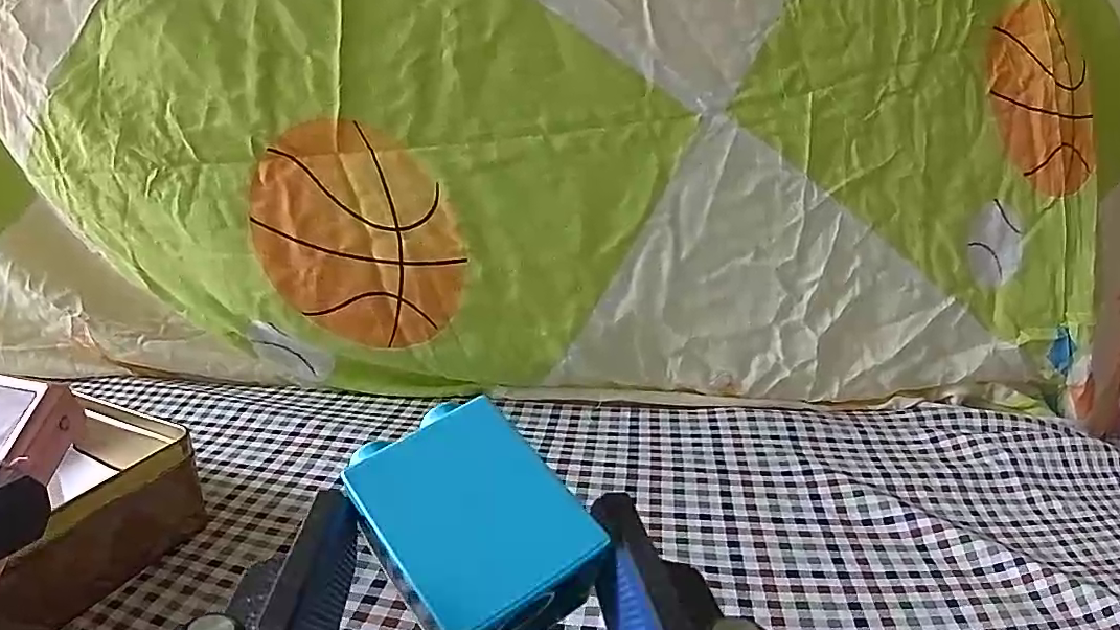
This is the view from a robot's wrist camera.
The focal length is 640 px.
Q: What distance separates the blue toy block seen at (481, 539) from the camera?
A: Around 10.0cm.
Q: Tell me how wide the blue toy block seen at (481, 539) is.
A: Around 3.2cm.
